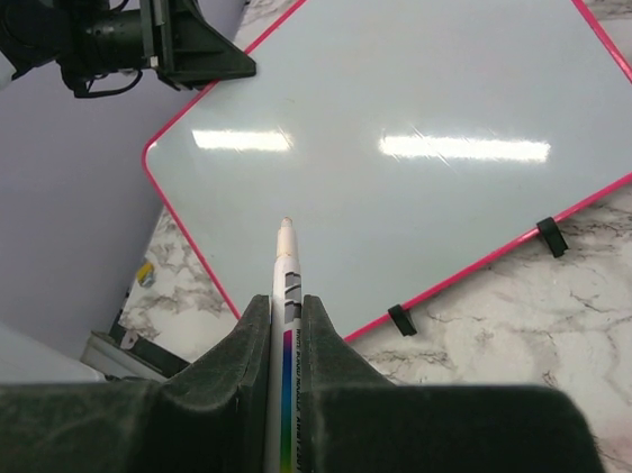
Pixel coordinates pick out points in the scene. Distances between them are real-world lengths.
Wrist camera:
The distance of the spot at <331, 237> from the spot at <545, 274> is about 196 millimetres.
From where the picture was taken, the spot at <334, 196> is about 432 millimetres away.
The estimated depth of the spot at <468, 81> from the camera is 382 millimetres.
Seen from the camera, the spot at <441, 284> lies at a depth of 404 millimetres.
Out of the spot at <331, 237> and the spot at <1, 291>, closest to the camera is the spot at <331, 237>.
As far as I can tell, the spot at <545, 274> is 388 millimetres from the camera.
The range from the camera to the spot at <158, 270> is 706 millimetres.
